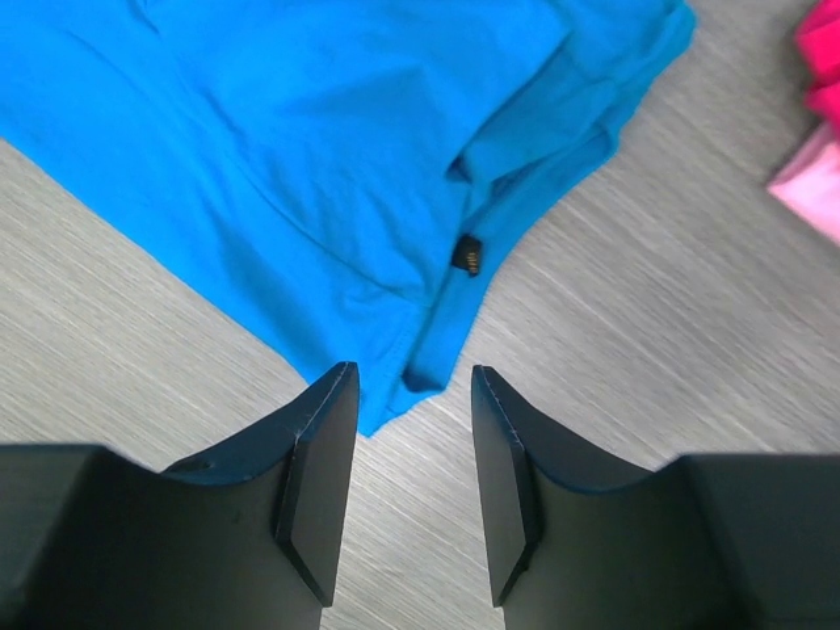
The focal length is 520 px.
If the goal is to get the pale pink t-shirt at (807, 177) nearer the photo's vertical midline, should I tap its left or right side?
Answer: right
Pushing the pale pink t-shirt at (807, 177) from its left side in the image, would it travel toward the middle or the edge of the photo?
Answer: the edge
